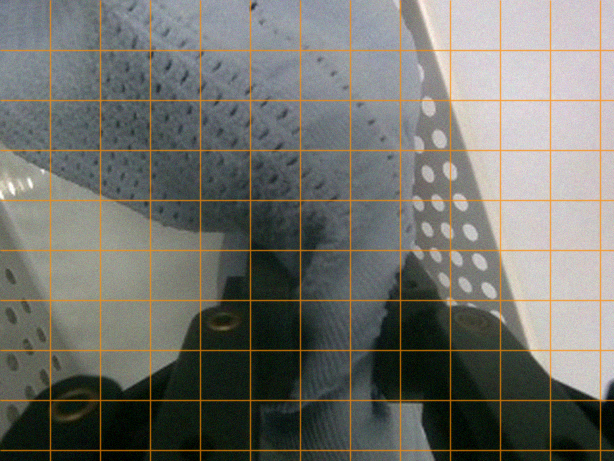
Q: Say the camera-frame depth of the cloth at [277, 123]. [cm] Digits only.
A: 7.7
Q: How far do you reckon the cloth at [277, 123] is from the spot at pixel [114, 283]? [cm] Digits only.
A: 17.0
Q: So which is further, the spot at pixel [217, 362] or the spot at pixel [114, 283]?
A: spot at pixel [114, 283]
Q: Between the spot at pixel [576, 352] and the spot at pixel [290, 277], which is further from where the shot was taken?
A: spot at pixel [576, 352]
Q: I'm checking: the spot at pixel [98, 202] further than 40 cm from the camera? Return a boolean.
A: false
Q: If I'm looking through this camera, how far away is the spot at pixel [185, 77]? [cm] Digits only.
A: 7.5
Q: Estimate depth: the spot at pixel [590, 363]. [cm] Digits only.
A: 32.7
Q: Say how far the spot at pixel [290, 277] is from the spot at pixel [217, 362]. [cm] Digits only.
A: 2.8
